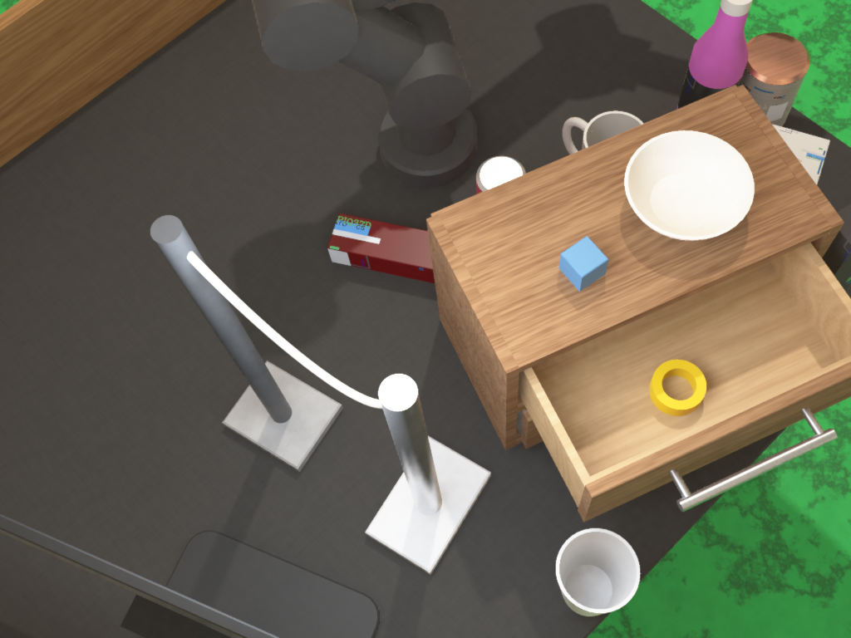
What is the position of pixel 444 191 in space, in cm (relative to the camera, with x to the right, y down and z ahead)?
(2.3, -15.4, 120.0)

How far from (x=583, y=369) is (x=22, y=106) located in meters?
0.765

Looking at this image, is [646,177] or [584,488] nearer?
[584,488]

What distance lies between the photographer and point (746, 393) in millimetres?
941

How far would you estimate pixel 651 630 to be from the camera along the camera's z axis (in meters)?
1.582

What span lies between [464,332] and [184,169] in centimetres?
46.9

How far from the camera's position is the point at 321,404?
1.082m

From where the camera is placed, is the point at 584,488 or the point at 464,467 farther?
the point at 464,467

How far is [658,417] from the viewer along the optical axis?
937 millimetres

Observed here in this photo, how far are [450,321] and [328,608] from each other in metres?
0.320

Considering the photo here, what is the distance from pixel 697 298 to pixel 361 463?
391mm

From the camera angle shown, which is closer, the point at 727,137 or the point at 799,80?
the point at 727,137

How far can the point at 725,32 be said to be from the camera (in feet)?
3.396

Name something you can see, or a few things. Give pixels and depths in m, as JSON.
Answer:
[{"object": "block", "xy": [583, 263], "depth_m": 0.859}, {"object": "can", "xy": [775, 73], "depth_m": 1.104}]

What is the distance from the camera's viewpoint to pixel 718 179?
90.7 cm

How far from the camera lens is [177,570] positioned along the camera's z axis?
1.024 m

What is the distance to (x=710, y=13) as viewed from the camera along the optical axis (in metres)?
2.074

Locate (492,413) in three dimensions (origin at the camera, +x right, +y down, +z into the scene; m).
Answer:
(0.070, 0.099, 1.040)
